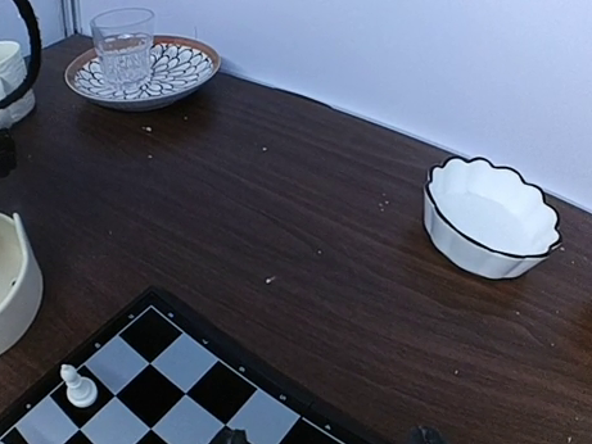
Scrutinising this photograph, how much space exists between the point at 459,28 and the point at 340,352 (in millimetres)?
382

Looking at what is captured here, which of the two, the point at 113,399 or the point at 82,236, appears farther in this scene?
the point at 82,236

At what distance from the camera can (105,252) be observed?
34.0cm

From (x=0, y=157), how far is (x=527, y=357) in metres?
0.407

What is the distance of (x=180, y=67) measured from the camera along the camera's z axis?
0.578 m

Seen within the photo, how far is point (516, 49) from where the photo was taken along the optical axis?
0.426 m

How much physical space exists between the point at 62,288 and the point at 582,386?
42.5 cm

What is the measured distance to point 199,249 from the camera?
35.5cm

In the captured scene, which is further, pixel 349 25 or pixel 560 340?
pixel 349 25

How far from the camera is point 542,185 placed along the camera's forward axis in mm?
499

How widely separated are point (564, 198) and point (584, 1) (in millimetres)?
251

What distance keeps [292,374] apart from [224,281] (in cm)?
9.3

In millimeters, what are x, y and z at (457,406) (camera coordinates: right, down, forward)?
(112, 130, 272)

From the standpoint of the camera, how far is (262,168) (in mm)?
443

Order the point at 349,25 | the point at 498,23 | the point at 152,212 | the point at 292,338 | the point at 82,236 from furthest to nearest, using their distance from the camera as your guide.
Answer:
the point at 349,25
the point at 498,23
the point at 152,212
the point at 82,236
the point at 292,338

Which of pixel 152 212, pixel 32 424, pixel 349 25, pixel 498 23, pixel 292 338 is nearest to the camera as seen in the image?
pixel 32 424

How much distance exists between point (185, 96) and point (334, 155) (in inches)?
7.62

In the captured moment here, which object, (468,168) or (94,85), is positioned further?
(94,85)

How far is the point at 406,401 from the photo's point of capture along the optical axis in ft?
0.898

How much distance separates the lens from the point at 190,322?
0.285 metres

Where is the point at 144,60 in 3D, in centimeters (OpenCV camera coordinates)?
(-19.8, -20.6, 51.5)

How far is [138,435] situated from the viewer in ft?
0.729

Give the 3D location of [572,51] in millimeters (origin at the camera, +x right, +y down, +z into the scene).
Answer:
(308, -192, 394)
